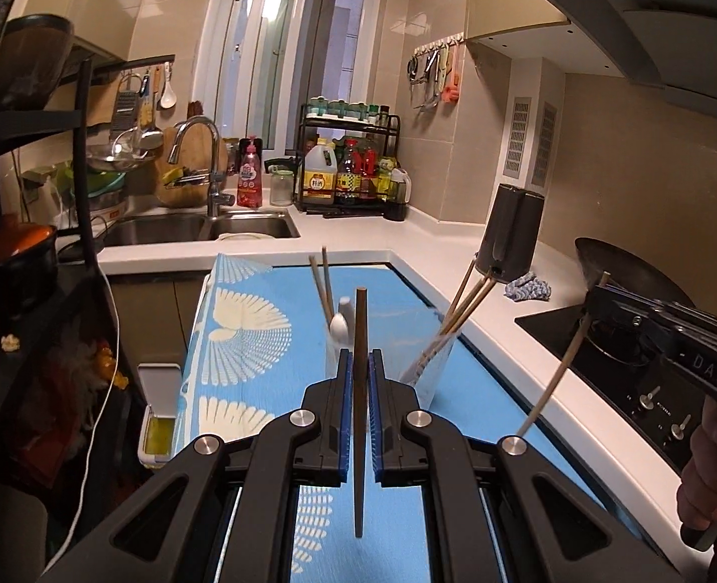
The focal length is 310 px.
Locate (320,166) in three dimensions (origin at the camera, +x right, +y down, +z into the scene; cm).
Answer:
(-14.0, -46.1, 106.4)

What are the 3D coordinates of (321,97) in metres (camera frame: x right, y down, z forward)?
(-0.140, -0.723, 0.983)

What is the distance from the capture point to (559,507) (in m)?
0.046

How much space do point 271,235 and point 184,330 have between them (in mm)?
492

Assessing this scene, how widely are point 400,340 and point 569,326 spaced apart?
1.562 ft

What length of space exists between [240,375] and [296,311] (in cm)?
20.3

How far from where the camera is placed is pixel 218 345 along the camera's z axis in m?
0.462

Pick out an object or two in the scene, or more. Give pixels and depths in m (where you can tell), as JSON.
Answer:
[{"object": "bottle rack", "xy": [351, 170], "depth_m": 1.116}, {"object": "wooden chopstick", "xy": [360, 456]}, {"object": "tap", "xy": [214, 164], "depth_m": 0.945}, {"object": "blue cloth", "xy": [466, 396], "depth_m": 0.447}, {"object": "clear plastic utensil holder", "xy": [431, 371]}, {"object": "white spoon", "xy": [340, 325], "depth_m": 0.292}]

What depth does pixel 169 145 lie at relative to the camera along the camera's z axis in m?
0.914

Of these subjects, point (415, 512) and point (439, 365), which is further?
point (439, 365)

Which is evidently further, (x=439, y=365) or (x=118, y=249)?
(x=118, y=249)

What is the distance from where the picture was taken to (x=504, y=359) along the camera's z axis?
1.537ft

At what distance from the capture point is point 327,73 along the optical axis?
111.6 centimetres

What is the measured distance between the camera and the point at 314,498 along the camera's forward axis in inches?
11.02

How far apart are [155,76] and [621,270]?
164.6cm

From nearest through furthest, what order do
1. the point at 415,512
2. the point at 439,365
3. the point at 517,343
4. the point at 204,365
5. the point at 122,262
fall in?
the point at 415,512
the point at 439,365
the point at 204,365
the point at 517,343
the point at 122,262

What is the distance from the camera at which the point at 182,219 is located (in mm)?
976

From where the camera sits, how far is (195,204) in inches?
41.42
